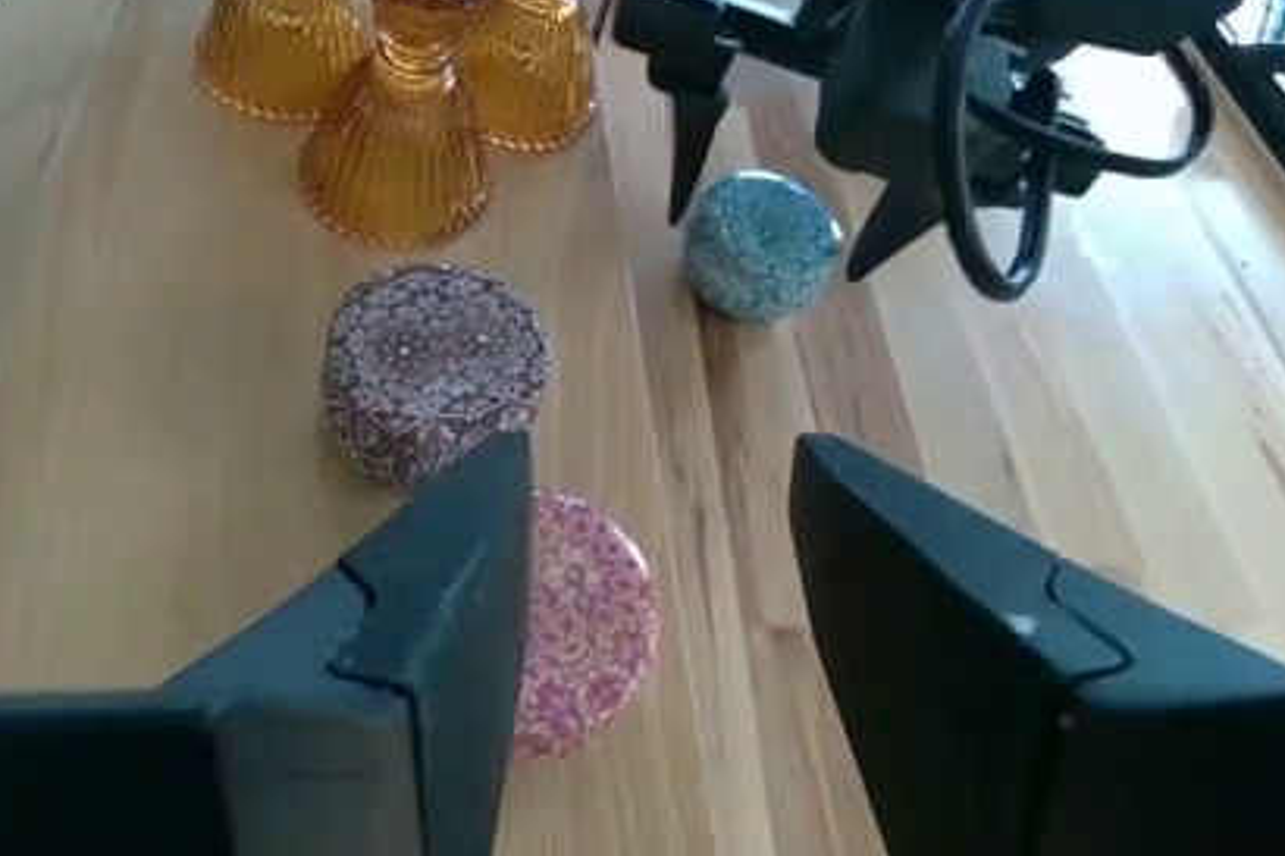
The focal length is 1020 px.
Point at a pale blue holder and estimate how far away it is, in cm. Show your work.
Position in the image: (763, 236)
Opposite edges: (725, 315), (792, 180)
Size in the image = √((792 - 725)² + (315 - 180)²) = 151 px
Actual size ≈ 6.5 cm
Distance from the camera = focal length × actual size / size in the image = 1020 × 6.5 / 151 = 43.9 cm
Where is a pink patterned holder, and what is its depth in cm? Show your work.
Position in the image: (587, 656)
Opposite edges: (580, 743), (601, 512)
Size in the image = √((601 - 580)² + (743 - 512)²) = 232 px
Actual size ≈ 5.5 cm
Distance from the camera = focal length × actual size / size in the image = 1020 × 5.5 / 232 = 24.2 cm
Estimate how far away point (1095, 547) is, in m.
0.401
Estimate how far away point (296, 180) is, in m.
0.363
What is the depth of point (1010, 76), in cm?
30.8
